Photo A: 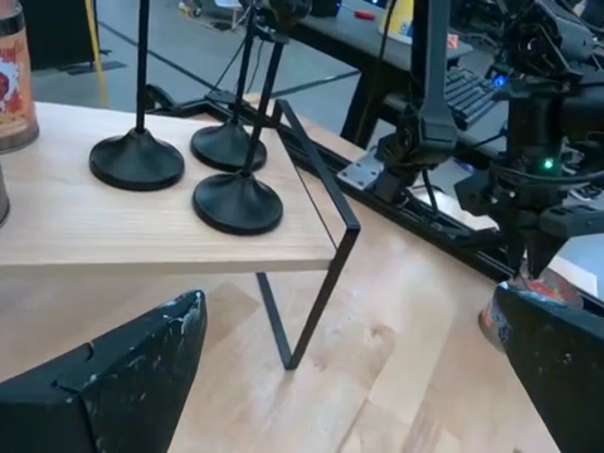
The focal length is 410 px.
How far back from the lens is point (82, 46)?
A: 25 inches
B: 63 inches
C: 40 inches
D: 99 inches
D
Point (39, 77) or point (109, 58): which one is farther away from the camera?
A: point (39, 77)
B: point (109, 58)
B
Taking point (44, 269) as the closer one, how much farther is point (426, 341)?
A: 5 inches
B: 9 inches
B
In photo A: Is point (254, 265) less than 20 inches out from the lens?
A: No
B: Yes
B
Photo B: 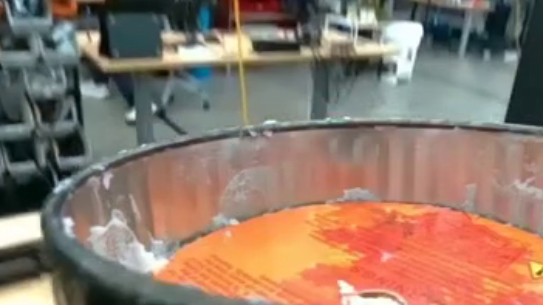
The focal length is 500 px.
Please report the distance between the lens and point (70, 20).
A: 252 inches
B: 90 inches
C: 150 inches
B
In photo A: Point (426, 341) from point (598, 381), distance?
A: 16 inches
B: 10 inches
A
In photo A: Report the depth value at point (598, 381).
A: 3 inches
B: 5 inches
A
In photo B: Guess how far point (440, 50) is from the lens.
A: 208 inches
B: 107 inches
A
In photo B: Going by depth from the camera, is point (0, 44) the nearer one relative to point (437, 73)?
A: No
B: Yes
B
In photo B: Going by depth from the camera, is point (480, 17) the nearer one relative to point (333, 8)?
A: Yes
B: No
B
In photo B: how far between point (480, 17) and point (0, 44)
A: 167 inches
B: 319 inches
A
